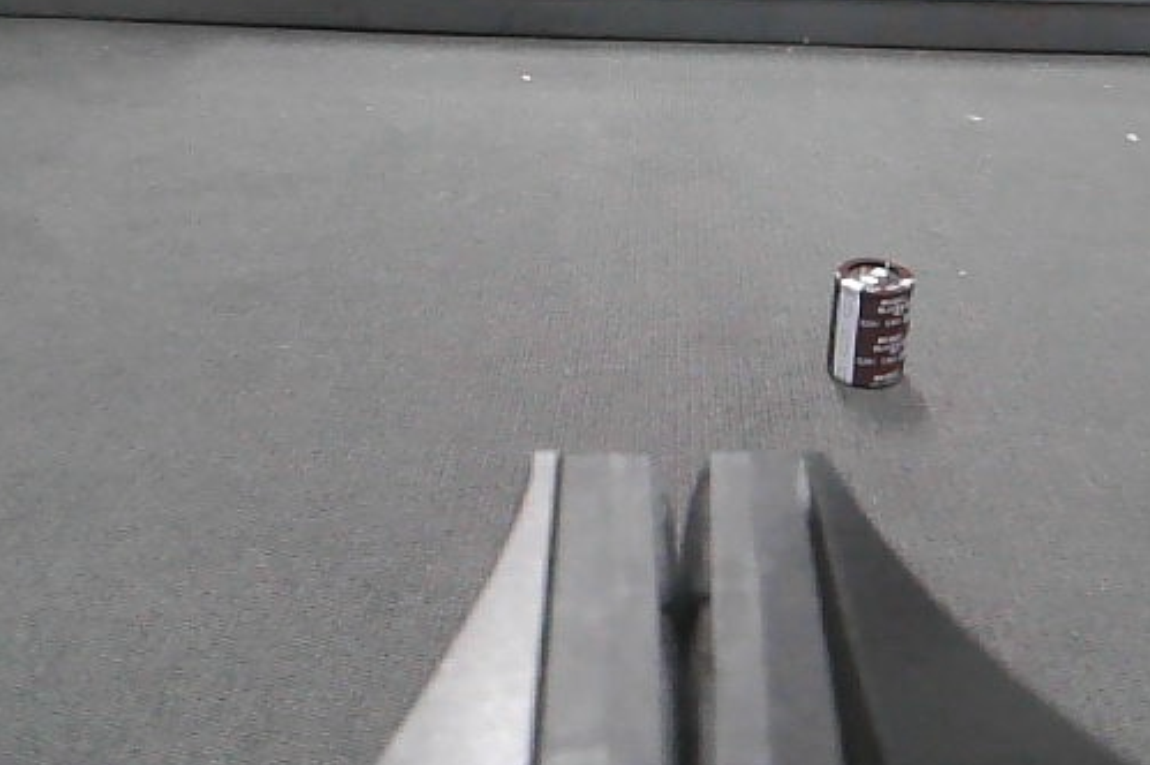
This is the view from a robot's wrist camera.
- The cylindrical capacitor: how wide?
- I'd say 29 millimeters.
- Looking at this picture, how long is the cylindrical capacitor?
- Looks like 51 millimeters.
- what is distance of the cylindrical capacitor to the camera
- It's 427 millimeters away.
